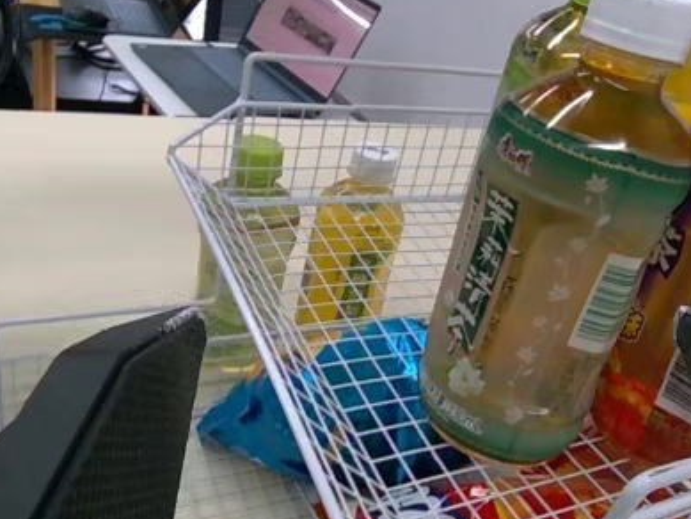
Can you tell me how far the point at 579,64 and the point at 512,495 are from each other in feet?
0.55

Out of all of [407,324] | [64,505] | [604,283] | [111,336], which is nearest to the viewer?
[64,505]

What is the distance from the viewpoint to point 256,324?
22.1cm

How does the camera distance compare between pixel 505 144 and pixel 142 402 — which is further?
pixel 505 144

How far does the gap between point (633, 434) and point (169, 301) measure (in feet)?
1.16

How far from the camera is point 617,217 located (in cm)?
19.0

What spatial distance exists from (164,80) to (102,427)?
1.29 metres

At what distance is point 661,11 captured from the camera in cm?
18.1

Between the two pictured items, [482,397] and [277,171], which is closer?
[482,397]

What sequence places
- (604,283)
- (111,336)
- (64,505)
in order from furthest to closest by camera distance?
(604,283), (111,336), (64,505)

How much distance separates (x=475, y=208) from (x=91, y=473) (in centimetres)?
16.9

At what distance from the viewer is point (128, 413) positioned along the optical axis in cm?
7.5

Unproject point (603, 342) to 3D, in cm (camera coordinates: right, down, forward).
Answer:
(8.0, 2.6, 21.1)

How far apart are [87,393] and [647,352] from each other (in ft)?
0.68

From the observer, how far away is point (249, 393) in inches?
13.36

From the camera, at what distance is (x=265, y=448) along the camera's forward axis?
33.6 centimetres

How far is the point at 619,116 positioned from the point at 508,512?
0.17m

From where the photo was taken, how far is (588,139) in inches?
7.29

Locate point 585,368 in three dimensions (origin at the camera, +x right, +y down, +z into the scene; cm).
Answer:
(7.6, 3.5, 21.6)

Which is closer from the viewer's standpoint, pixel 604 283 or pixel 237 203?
pixel 604 283

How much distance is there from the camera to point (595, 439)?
252mm

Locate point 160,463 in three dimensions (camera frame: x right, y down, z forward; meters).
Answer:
(-0.022, 0.024, 0.085)

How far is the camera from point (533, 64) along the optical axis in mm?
307
